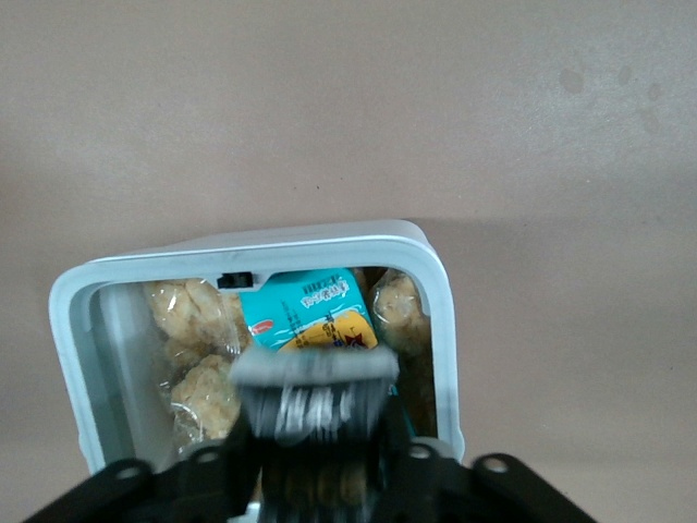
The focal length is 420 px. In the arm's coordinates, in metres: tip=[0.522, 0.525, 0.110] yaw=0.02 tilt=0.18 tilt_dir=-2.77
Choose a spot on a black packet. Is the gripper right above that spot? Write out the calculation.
Black packet: pixel (313, 392)
Where the gripper would land: (323, 416)
Offset right in the image ≈ 0.002 m
Offset up in the image ≈ 0.023 m
Image right, in the arm's axes = (cos(yaw), sin(yaw)) = (cos(0.02), sin(0.02)) = (1.000, 0.020)
Image up, in the arm's axes = (-sin(yaw), cos(yaw)) = (-0.020, 1.000)
Move = offset right × image right + offset up × image up = 0.002 × (1.000, 0.020) + 0.023 × (-0.020, 1.000) = (0.002, 0.023) m
Goal = tip + move = (0.522, 0.525) + (0.002, 0.023) = (0.524, 0.548) m
Distance to move = √(0.002² + 0.023²) = 0.023 m
Lined up (within 0.02 m)? 0.023 ≥ 0.02, so no
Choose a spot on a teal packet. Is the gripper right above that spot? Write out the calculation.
Teal packet: pixel (315, 309)
Where the gripper would land: (323, 416)
Offset right in the image ≈ -0.002 m
Offset up in the image ≈ 0.042 m
Image right, in the arm's axes = (cos(yaw), sin(yaw)) = (cos(0.02), sin(0.02)) = (1.000, 0.020)
Image up, in the arm's axes = (-sin(yaw), cos(yaw)) = (-0.020, 1.000)
Move = offset right × image right + offset up × image up = -0.002 × (1.000, 0.020) + 0.042 × (-0.020, 1.000) = (-0.003, 0.042) m
Goal = tip + move = (0.522, 0.525) + (-0.003, 0.042) = (0.519, 0.567) m
Distance to move = √((-0.003)² + 0.042²) = 0.042 m
Lined up (within 0.02 m)? 0.042 ≥ 0.02, so no
